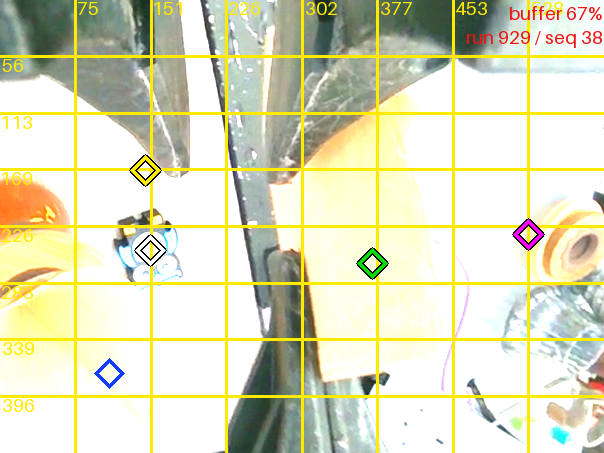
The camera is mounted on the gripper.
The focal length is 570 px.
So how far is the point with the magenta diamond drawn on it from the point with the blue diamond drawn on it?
63.1 cm
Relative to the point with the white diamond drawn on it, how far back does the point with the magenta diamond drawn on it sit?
30.0 cm
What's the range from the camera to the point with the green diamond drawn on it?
11.5 cm
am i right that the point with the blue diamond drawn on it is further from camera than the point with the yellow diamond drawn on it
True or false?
false
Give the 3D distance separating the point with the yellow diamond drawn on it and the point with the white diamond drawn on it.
7.1 cm
